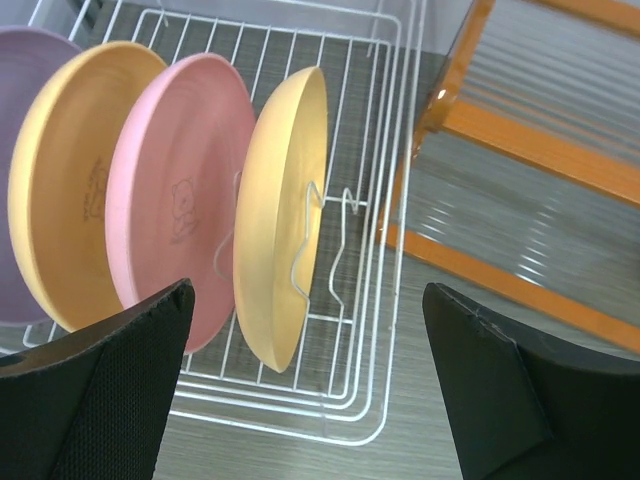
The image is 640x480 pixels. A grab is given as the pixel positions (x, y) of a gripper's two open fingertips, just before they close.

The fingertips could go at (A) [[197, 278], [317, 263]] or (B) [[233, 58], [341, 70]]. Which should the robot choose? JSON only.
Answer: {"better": "A", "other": "slips"}

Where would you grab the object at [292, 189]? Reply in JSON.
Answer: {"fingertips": [[207, 189], [330, 201]]}

